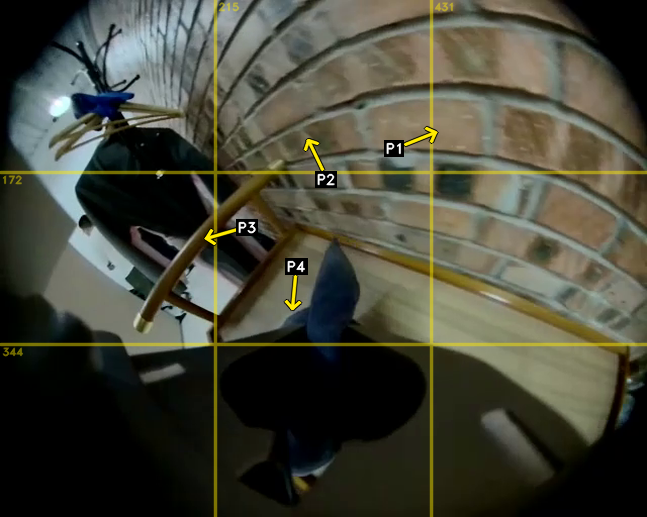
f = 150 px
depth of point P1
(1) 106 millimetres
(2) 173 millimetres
(1) 106 millimetres
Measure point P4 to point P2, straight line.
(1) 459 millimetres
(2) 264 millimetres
(2) 264 millimetres
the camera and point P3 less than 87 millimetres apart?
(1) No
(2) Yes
(1) No
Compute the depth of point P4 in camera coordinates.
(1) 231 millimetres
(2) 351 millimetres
(1) 231 millimetres
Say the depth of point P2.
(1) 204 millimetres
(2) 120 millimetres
(1) 204 millimetres
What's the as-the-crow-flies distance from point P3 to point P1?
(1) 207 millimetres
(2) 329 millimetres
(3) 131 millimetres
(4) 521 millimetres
(2) 329 millimetres
